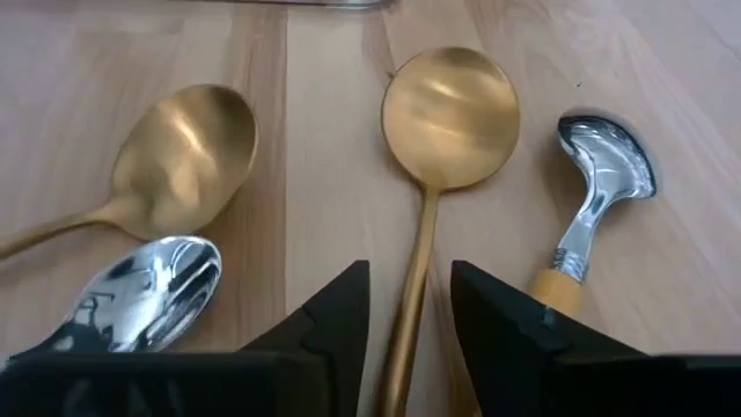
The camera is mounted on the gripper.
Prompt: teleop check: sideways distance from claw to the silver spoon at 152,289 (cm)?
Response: About 6.1 centimeters left.

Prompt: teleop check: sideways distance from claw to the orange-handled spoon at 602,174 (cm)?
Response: About 6.5 centimeters right.

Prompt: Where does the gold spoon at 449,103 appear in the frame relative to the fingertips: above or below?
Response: In the frame, the gold spoon at 449,103 is above the fingertips.

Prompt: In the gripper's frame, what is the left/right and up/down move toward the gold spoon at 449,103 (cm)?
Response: Go 1.4 centimeters right and 4.5 centimeters up.

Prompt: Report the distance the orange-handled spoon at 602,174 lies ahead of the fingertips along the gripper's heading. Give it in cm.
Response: Approximately 2.3 centimeters.

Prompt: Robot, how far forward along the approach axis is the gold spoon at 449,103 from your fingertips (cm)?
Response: 3.0 centimeters or so.

